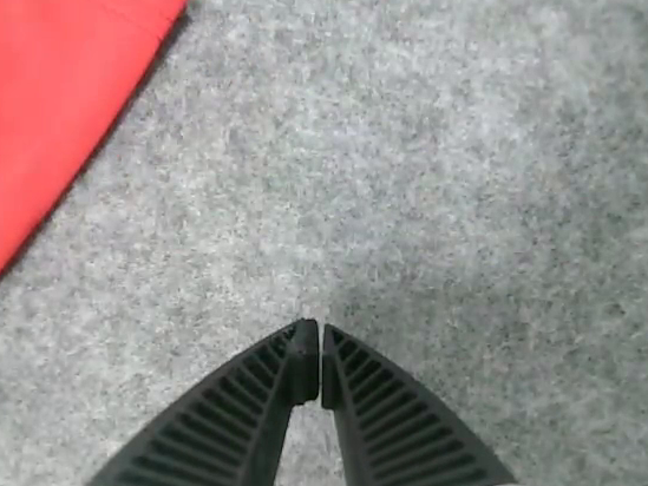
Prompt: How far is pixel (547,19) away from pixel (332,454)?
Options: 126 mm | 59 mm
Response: 126 mm

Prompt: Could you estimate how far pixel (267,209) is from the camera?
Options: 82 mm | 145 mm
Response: 145 mm

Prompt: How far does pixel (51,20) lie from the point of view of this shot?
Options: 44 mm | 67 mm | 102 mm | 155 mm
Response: 155 mm

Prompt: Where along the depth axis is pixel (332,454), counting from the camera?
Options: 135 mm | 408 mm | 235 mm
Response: 135 mm

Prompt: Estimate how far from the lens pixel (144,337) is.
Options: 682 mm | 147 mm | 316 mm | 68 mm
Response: 147 mm

